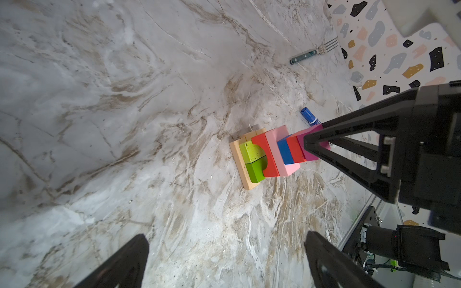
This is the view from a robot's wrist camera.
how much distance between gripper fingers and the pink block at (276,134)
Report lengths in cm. 15.2
